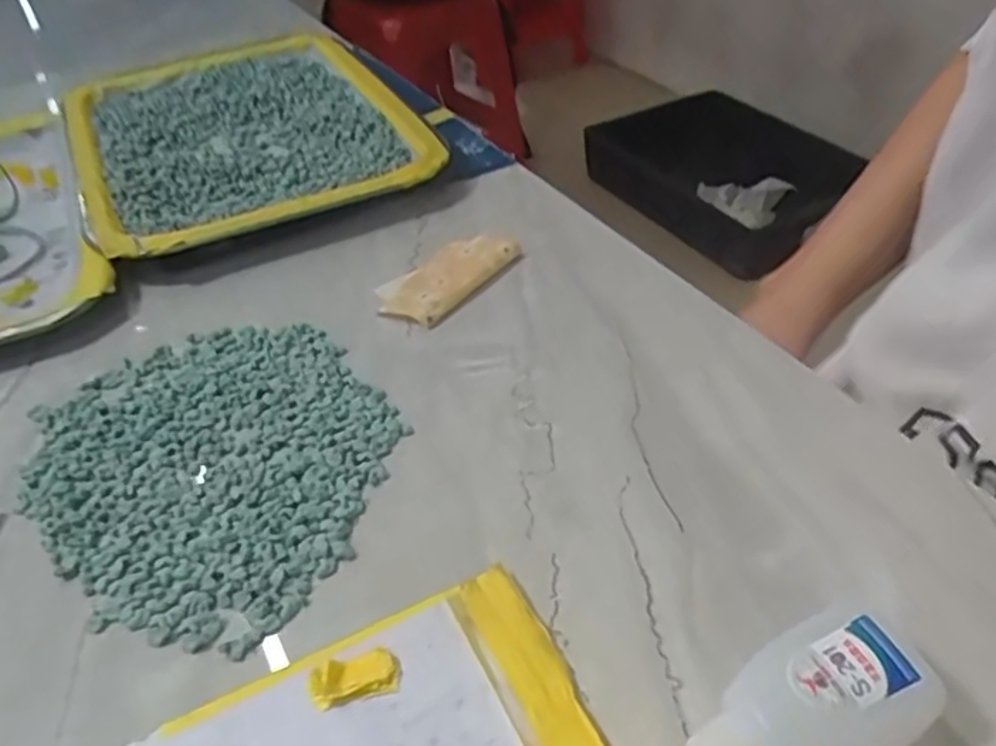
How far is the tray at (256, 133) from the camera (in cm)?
50.1
